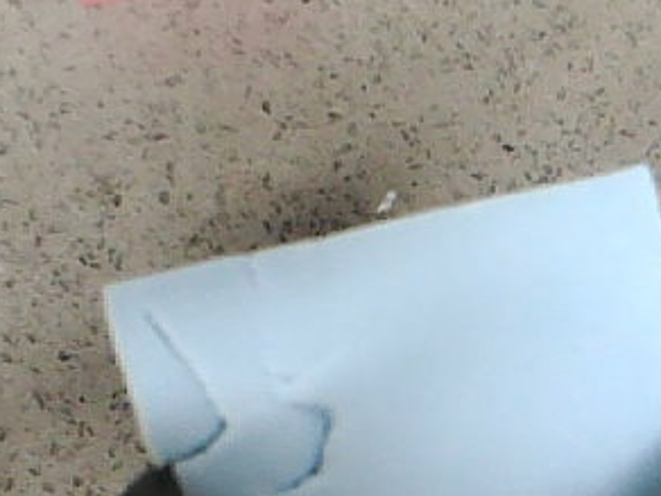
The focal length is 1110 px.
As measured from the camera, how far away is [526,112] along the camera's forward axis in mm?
283

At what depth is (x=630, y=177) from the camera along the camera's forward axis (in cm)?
12.0

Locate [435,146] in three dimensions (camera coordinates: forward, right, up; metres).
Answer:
(0.279, 0.026, 0.026)

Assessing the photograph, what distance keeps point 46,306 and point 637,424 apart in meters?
0.174

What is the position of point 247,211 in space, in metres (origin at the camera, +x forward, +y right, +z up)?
(0.272, -0.020, 0.009)

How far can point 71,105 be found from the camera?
27.3 centimetres

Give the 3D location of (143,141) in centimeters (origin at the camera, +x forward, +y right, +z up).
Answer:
(27.3, -4.4, 2.5)

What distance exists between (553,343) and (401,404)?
0.058ft

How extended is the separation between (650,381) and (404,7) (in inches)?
7.24

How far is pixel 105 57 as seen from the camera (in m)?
0.276

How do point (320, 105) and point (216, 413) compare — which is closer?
point (216, 413)

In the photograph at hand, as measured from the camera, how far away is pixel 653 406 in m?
0.119

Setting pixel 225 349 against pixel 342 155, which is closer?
pixel 225 349

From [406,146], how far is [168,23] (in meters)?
0.064

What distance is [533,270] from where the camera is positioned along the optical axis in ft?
0.389

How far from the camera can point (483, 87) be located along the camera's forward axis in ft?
0.930

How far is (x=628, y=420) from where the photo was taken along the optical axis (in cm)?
11.9

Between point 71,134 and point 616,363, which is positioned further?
point 71,134

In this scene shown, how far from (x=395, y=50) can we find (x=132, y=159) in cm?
7.0

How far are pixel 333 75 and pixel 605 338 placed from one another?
17.3 cm

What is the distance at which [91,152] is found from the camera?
10.67 inches
